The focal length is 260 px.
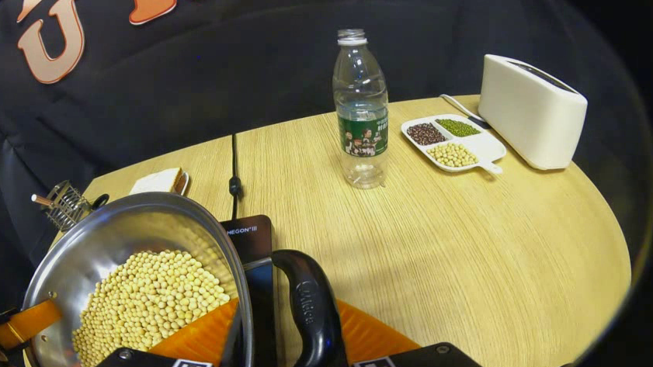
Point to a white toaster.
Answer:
(530, 110)

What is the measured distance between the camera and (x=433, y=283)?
0.683 ft

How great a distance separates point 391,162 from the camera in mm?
353

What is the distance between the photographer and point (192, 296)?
157mm

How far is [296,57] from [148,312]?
0.539 metres

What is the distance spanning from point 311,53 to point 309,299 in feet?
1.691

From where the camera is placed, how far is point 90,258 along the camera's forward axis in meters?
0.158

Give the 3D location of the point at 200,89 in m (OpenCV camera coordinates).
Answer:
(-0.262, -0.238, 0.454)

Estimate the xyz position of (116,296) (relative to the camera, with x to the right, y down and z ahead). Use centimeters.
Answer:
(-19.3, 12.4, 14.8)

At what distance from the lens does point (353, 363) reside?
0.217ft

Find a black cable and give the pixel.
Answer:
(234, 180)

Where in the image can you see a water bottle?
[360,108]

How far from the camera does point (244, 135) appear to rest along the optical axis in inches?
18.53

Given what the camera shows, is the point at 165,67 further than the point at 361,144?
Yes

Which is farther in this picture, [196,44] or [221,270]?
[196,44]

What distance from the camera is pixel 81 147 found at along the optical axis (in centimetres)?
43.0

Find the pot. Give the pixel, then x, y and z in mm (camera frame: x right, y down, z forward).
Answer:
[114,233], at (-207, 56, 175)

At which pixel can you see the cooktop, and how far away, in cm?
(248, 229), 22.6 cm

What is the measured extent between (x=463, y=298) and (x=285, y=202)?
245 millimetres

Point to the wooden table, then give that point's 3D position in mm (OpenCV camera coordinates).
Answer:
(480, 256), at (171, 84, 220)

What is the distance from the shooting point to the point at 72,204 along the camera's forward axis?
0.291 m

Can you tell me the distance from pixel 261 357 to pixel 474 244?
0.791 feet

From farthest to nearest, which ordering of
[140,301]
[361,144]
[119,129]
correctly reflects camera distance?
1. [119,129]
2. [361,144]
3. [140,301]
